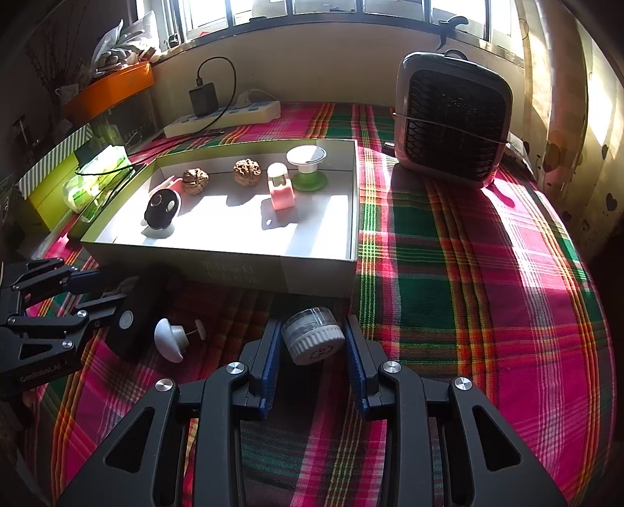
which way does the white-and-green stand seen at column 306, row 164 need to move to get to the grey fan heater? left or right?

Right.

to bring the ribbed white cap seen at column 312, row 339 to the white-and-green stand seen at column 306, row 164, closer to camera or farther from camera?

Farther.

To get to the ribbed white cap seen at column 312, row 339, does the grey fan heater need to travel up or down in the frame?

Down.

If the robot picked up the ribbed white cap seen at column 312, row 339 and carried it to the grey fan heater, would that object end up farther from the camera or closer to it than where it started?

Farther.

